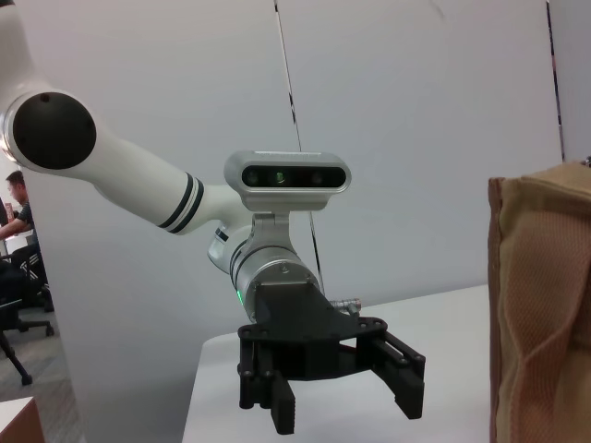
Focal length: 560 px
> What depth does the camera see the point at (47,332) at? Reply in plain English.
The point at (47,332) sits 137.0 inches from the camera.
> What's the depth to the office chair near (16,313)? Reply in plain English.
By my estimate, the office chair near (16,313) is 138.7 inches from the camera.
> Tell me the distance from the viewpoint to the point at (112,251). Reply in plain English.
The estimated depth of the point at (112,251) from the camera is 32.5 inches.
